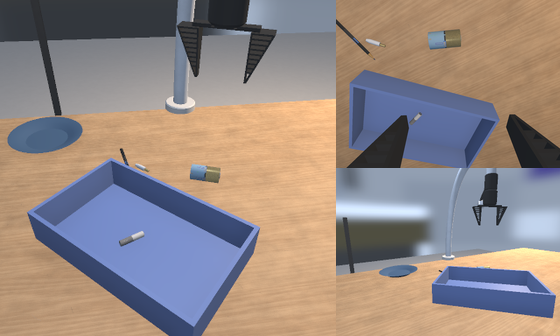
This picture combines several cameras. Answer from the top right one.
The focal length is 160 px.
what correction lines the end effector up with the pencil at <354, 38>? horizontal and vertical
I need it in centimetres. Left by 19.2 cm / up by 0.6 cm.
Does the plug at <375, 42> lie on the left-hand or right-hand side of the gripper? Left.
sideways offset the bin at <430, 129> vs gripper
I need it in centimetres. Left by 5.3 cm.
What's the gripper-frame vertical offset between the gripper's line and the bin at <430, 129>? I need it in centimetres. Down by 25.1 cm.
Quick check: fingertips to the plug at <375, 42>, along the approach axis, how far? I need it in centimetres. 22.4 cm.
